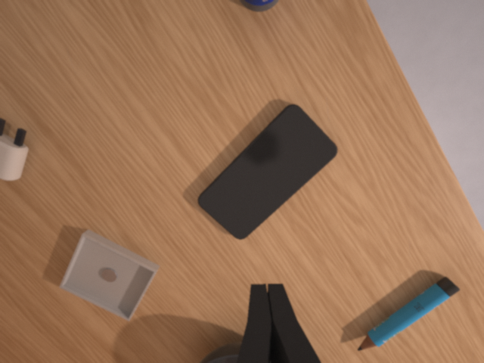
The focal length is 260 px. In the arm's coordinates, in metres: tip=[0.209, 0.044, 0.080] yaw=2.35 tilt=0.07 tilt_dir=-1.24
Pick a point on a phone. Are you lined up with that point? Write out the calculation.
Phone: at (268, 172)
Where the gripper would land: (259, 188)
Offset right in the picture ≈ 0.008 m
Offset up in the picture ≈ 0.016 m
Picture right, in the arm's axes = (cos(yaw), sin(yaw)) = (cos(2.35), sin(2.35)) = (-0.703, 0.711)
Picture up, in the arm's axes = (-sin(yaw), cos(yaw)) = (-0.711, -0.703)
Move = offset right × picture right + offset up × picture up = 0.008 × (-0.703, 0.711) + 0.016 × (-0.711, -0.703) = (-0.017, -0.006) m
Target = tip + move = (0.209, 0.044) + (-0.017, -0.006) = (0.192, 0.038) m
Distance to move = √((-0.017)² + (-0.006)²) = 0.018 m
Lined up (within 0.02 m)? 0.018 < 0.02, so yes
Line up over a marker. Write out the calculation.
Marker: at (410, 313)
Where the gripper would land: (259, 188)
Offset right in the picture ≈ 0.169 m
Offset up in the picture ≈ -0.145 m
Picture right, in the arm's axes = (cos(yaw), sin(yaw)) = (cos(2.35), sin(2.35)) = (-0.703, 0.711)
Picture up, in the arm's axes = (-sin(yaw), cos(yaw)) = (-0.711, -0.703)
Move = offset right × picture right + offset up × picture up = 0.169 × (-0.703, 0.711) + (-0.145) × (-0.711, -0.703) = (-0.016, 0.222) m
Target = tip + move = (0.209, 0.044) + (-0.016, 0.222) = (0.193, 0.266) m
Distance to move = √((-0.016)² + 0.222²) = 0.223 m
Already lined up (within 0.02 m)? 0.223 ≥ 0.02, so no
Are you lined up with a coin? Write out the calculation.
Coin: at (109, 274)
Where the gripper would land: (259, 188)
Offset right in the picture ≈ -0.178 m
Offset up in the picture ≈ -0.111 m
Picture right, in the arm's axes = (cos(yaw), sin(yaw)) = (cos(2.35), sin(2.35)) = (-0.703, 0.711)
Picture up, in the arm's axes = (-sin(yaw), cos(yaw)) = (-0.711, -0.703)
Move = offset right × picture right + offset up × picture up = -0.178 × (-0.703, 0.711) + (-0.111) × (-0.711, -0.703) = (0.204, -0.049) m
Target = tip + move = (0.209, 0.044) + (0.204, -0.049) = (0.413, -0.005) m
Distance to move = √(0.204² + (-0.049)²) = 0.210 m
Lined up (within 0.02 m)? 0.210 ≥ 0.02, so no
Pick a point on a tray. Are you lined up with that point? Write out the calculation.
Tray: at (100, 290)
Where the gripper would land: (259, 188)
Offset right in the picture ≈ -0.194 m
Offset up in the picture ≈ -0.135 m
Picture right, in the arm's axes = (cos(yaw), sin(yaw)) = (cos(2.35), sin(2.35)) = (-0.703, 0.711)
Picture up, in the arm's axes = (-sin(yaw), cos(yaw)) = (-0.711, -0.703)
Move = offset right × picture right + offset up × picture up = -0.194 × (-0.703, 0.711) + (-0.135) × (-0.711, -0.703) = (0.232, -0.043) m
Target = tip + move = (0.209, 0.044) + (0.232, -0.043) = (0.441, 0.001) m
Distance to move = √(0.232² + (-0.043)²) = 0.236 m
Lined up (within 0.02 m)? 0.236 ≥ 0.02, so no
